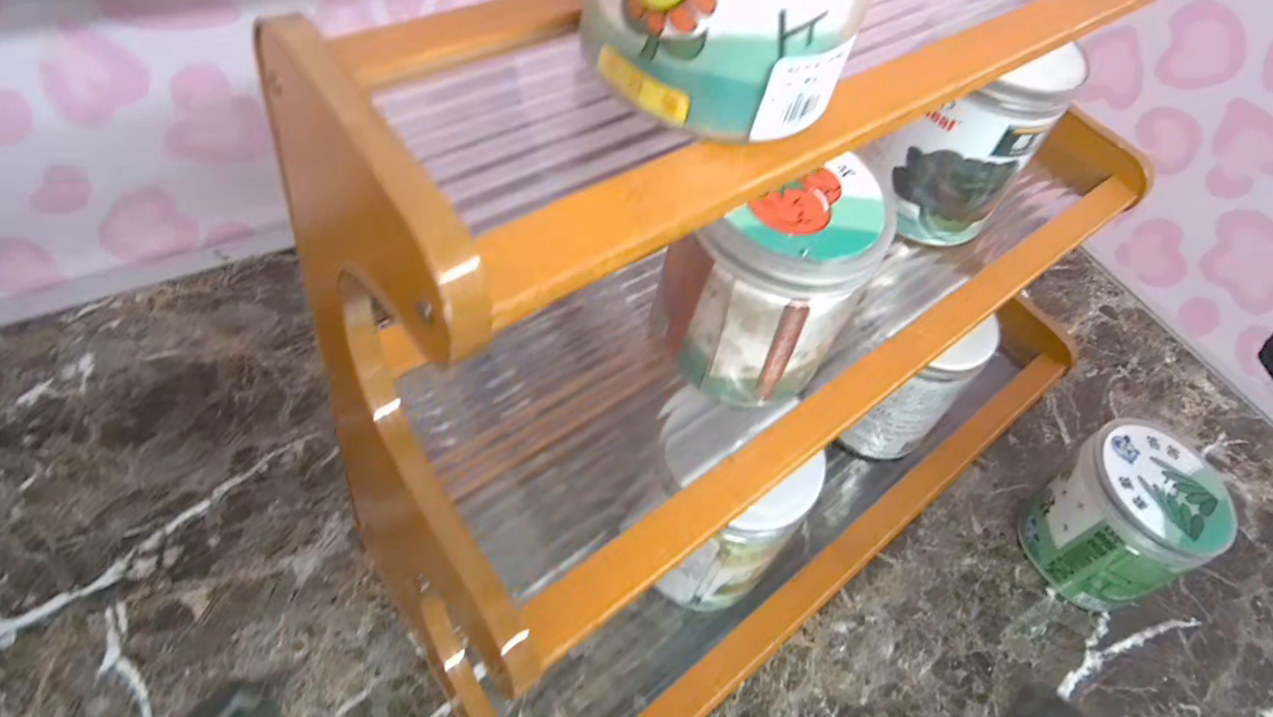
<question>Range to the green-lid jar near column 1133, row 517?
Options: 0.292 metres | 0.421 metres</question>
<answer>0.421 metres</answer>
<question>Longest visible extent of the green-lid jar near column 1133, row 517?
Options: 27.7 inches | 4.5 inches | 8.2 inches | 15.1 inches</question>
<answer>4.5 inches</answer>
